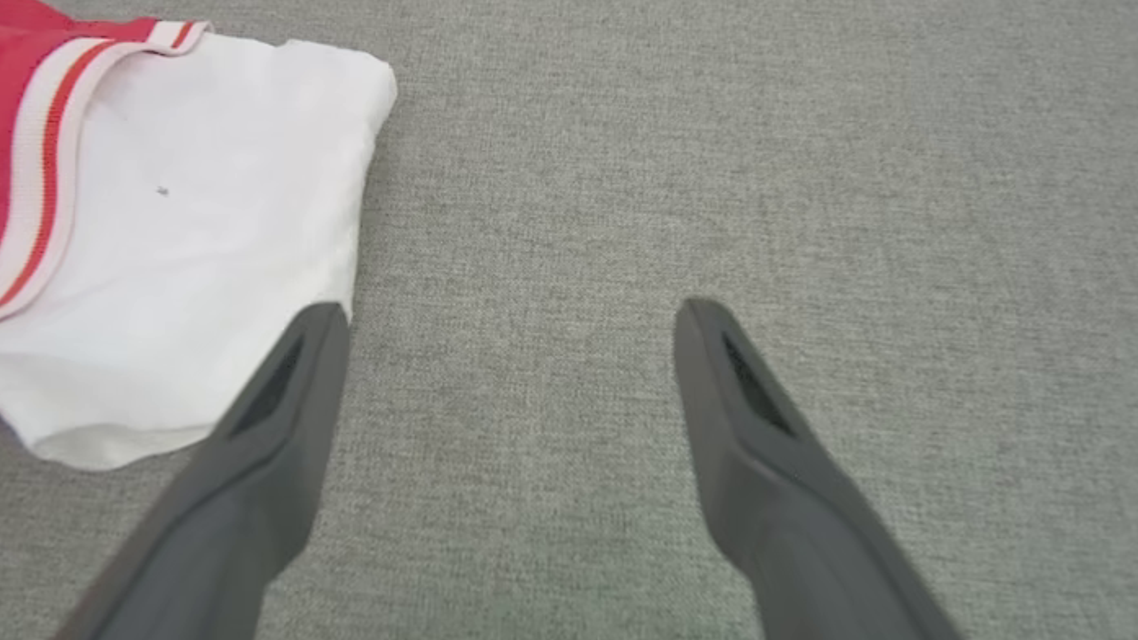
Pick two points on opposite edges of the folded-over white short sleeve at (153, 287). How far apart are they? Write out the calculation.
Actual size ≈ 12.3 cm
Endpoints: (32, 451), (332, 47)
Apparent size = √((332 - 32)² + (451 - 47)²) = 503 px
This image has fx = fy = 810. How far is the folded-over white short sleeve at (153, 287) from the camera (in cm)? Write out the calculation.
Depth = focal length · actual size / apparent size = 810 · 12.3 / 503 = 19.8 cm
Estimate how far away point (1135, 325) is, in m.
0.195
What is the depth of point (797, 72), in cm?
25.1
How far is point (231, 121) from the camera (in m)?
0.207
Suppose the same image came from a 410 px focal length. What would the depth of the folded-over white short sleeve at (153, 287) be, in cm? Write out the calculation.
Depth = focal length · actual size / apparent size = 410 · 12.3 / 503 = 10.0 cm
